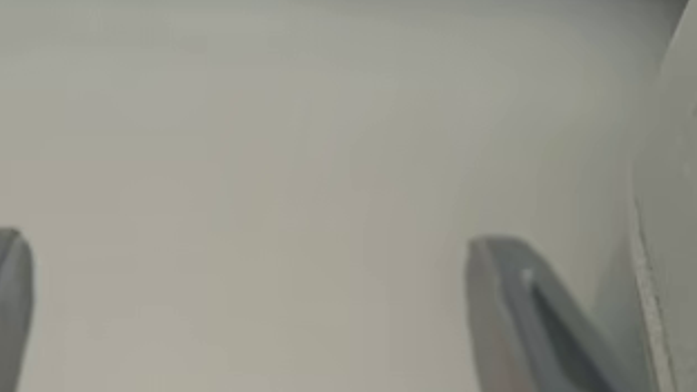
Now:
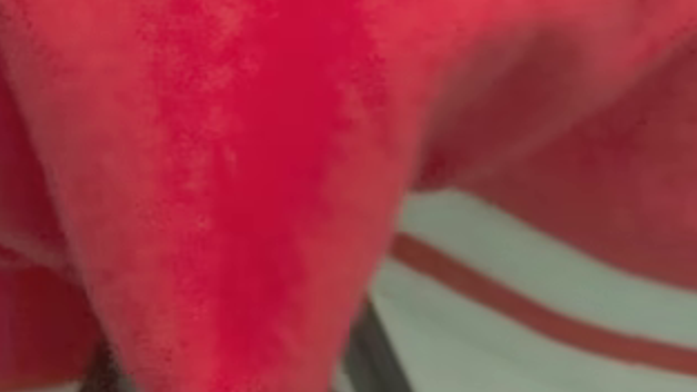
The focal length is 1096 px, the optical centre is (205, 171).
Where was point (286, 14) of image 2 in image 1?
out of view
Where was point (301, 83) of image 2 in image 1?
out of view
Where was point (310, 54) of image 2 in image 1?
out of view
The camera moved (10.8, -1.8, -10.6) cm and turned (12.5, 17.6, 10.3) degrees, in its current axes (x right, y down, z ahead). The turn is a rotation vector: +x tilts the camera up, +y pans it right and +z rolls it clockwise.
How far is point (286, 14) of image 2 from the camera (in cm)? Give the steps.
Match in image 1: out of view, so can't triangulate
Depth ~ 7.6 cm
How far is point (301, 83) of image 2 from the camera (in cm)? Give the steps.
Match in image 1: out of view, so can't triangulate
Depth ~ 7.6 cm
